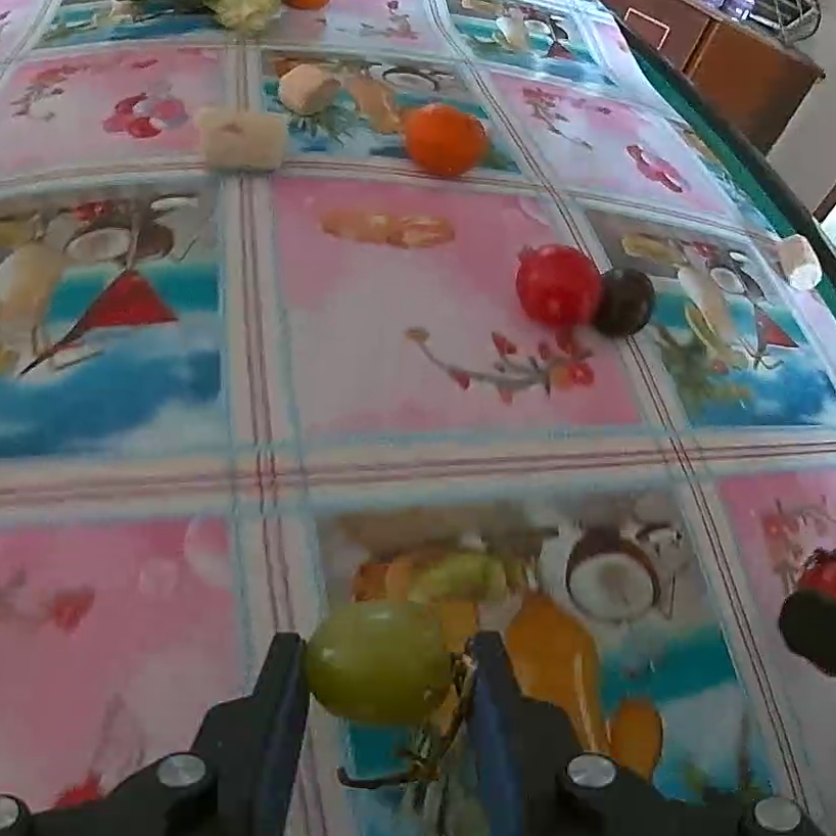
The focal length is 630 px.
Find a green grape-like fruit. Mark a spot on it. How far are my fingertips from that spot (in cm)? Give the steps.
Where the fingertips would meet: at (382, 652), depth: about 13.1 cm
Green grape-like fruit: at (377, 659), depth: about 10.7 cm
Forward = object depth - fingertip depth = 10.7 - 13.1 = -2.4 cm
Right of the fingertips: about -0.1 cm
Down from the fingertips: about -0.5 cm
Straight-line distance = sqrt(forward^2 + right^2 + down^2) = sqrt((-2.4)^2 + (-0.1)^2 + (-0.5)^2) = 2.5 cm
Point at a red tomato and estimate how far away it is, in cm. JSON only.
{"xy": [558, 281], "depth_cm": 20.1}
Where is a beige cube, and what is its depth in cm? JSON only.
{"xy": [240, 142], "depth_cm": 20.6}
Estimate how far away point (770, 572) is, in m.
0.189
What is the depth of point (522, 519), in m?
0.177
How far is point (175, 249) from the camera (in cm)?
20.0
